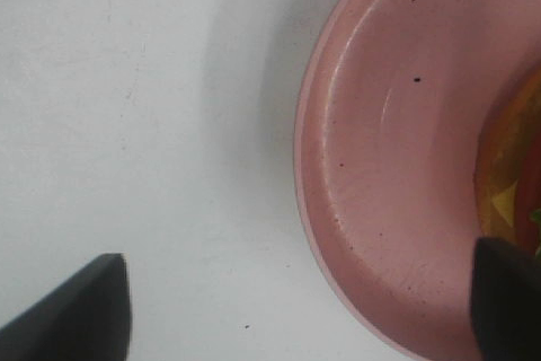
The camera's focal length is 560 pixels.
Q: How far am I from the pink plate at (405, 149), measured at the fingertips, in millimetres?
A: 128
